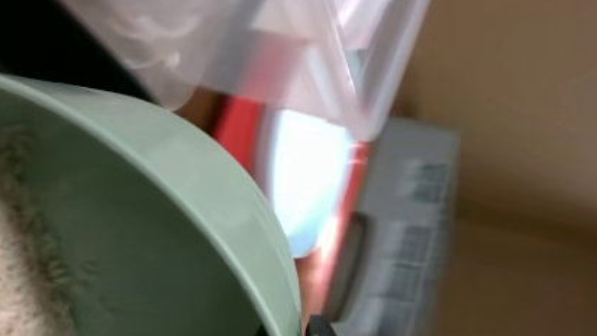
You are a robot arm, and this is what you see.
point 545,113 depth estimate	69.2 centimetres.
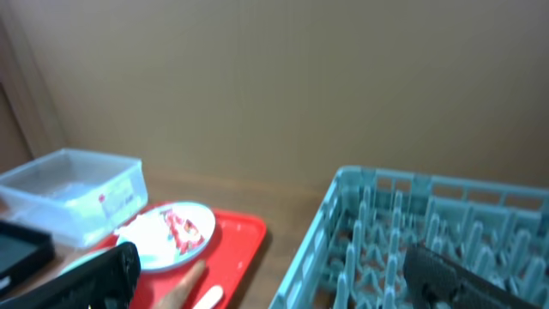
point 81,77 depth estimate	80.0 centimetres.
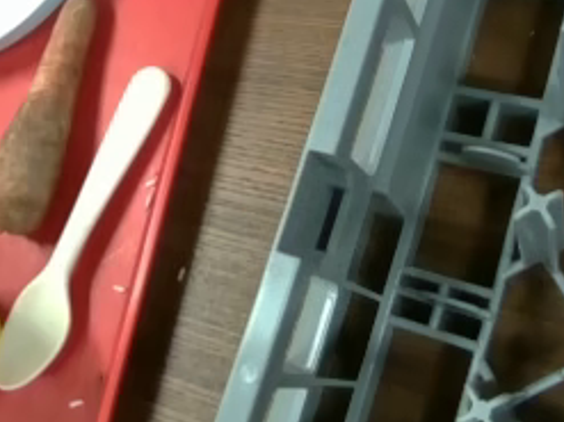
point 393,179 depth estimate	25.3 centimetres.
